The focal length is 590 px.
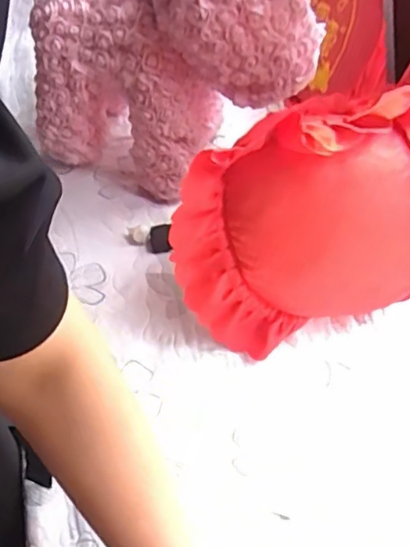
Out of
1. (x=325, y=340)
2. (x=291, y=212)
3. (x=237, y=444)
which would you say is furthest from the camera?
(x=325, y=340)

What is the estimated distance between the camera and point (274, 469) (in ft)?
2.097

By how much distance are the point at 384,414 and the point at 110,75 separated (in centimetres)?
51.6

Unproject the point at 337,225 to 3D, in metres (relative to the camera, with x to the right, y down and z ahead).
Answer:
(0.126, -0.044, 0.600)

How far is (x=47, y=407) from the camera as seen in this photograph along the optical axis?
333 mm

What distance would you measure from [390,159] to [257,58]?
18.7cm

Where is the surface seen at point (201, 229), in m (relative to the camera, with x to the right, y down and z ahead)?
(-0.005, -0.045, 0.639)

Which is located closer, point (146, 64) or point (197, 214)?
point (197, 214)

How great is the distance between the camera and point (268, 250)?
0.623m

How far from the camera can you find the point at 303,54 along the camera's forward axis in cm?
68.9

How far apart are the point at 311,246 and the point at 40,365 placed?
1.179 feet

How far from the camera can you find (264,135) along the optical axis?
0.588 m

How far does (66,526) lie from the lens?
601mm

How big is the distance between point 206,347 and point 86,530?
255mm

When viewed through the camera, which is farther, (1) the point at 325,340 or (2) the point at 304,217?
(1) the point at 325,340

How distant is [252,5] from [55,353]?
457 mm

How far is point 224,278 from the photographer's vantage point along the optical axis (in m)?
0.659

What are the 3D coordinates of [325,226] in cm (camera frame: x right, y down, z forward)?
(11.5, -4.3, 60.0)

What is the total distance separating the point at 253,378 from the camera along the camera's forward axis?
70.3cm

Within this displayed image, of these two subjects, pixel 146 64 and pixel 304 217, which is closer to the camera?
pixel 304 217

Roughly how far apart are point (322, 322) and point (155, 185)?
0.286m

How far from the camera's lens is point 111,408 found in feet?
1.082

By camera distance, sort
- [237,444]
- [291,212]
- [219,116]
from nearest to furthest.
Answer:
[291,212] → [237,444] → [219,116]
